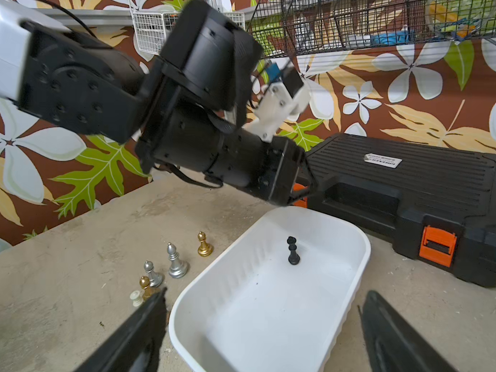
Input: From the fingertips, how would one move along the gripper's axes to arrive at the white storage box at (258, 316)?
Output: Left 0.3 inches, down 8.3 inches, forward 5.3 inches.
Input: How far is the black toolcase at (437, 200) laterally from where the fingertips are?
Output: Right 10.0 inches.
Input: Please say whether the silver pawn at (179, 269) lies to the right of the robot's hand.
Output: No.
Input: How far must you still advance to be level with the silver pawn at (179, 269)?
Output: 8.4 inches.
Input: Advance the TCP 5 inches along its approach direction: would it remain short of the black toolcase?
Output: Yes.
